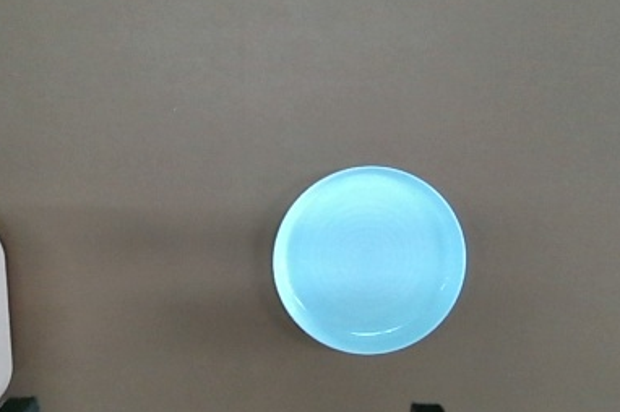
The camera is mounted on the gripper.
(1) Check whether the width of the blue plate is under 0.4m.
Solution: Yes.
